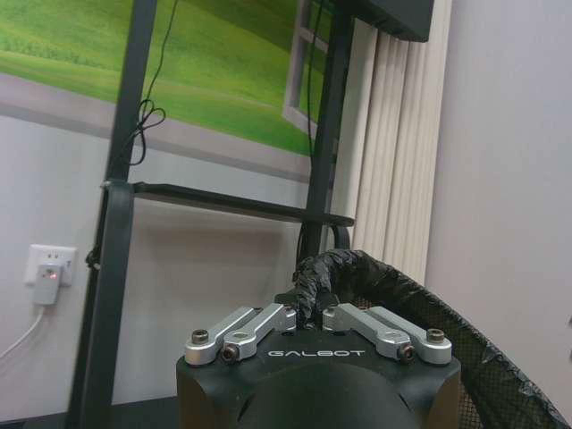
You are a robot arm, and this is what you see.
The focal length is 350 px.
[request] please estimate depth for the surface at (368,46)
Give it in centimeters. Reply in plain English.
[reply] Estimated at 103.8 centimetres.
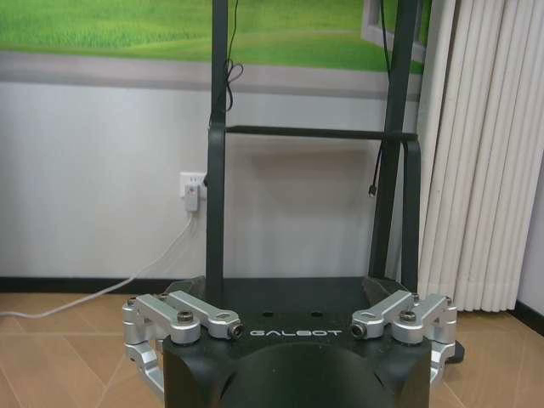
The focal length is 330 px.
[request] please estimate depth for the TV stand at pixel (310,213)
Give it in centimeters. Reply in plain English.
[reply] Estimated at 113.9 centimetres.
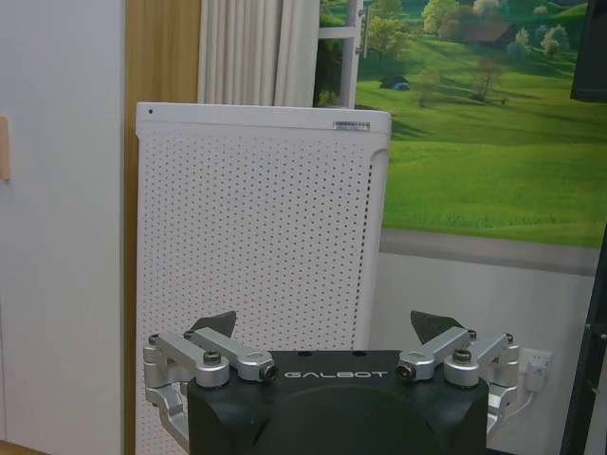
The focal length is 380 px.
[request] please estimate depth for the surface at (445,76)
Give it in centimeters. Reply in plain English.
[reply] Estimated at 113.5 centimetres.
